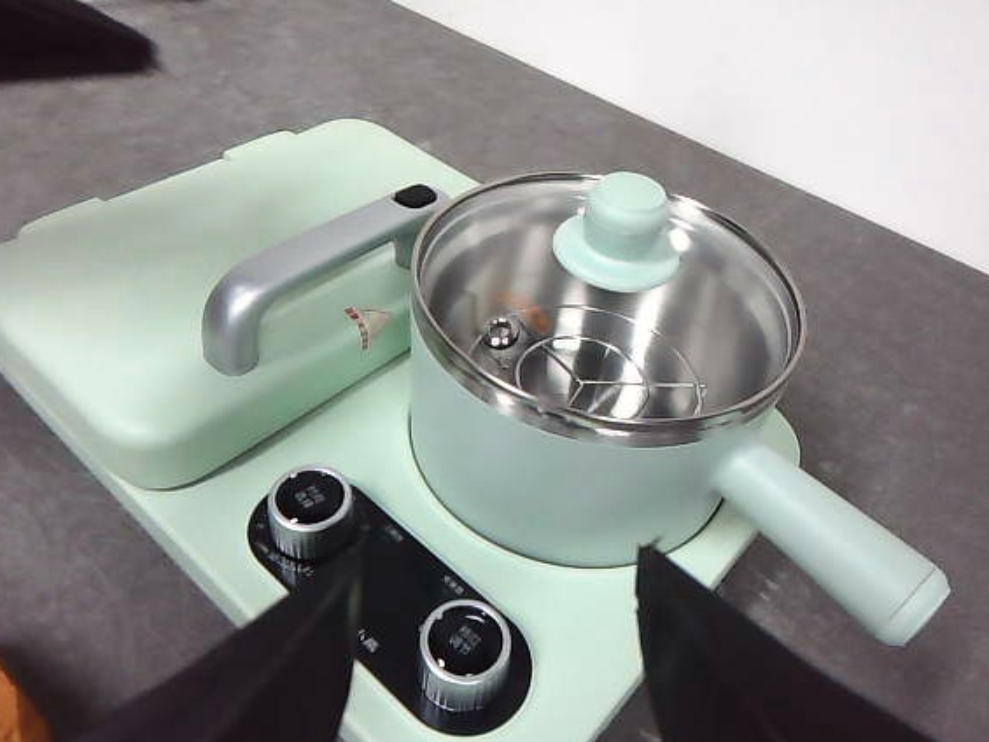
> How far must the end effector move forward until its tips are level with the steamer at <562, 476> (cm)? Answer in JSON.
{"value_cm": 14.9}
> Left or right of the gripper: the steamer at <562, 476>? Answer in JSON.
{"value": "right"}
